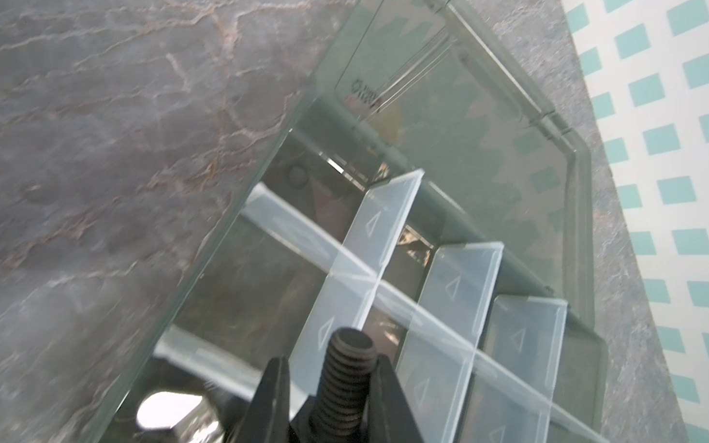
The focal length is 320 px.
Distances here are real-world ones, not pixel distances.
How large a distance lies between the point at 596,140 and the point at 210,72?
1.499 ft

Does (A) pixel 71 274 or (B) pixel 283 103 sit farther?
(B) pixel 283 103

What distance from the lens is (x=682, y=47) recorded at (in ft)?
1.280

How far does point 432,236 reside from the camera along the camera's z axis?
0.246 meters

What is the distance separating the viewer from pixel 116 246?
0.153 metres

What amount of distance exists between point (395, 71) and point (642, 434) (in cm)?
44.2

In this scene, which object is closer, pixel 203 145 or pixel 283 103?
pixel 203 145

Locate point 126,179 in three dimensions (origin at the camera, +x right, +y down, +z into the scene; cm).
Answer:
(-11.8, -2.1, 15.7)

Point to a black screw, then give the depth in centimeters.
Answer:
(342, 384), 8.3 centimeters

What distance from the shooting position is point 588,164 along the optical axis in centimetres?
37.4

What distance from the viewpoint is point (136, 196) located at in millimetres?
158

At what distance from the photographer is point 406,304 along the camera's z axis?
0.172 meters

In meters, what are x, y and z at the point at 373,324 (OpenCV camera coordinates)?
(0.011, 0.062, 0.220)

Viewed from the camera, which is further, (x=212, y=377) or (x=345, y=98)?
(x=345, y=98)

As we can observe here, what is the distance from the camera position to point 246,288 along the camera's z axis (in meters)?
0.180

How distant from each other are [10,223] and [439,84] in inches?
11.64

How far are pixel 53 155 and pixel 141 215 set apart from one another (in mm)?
47

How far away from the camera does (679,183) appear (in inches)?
16.79
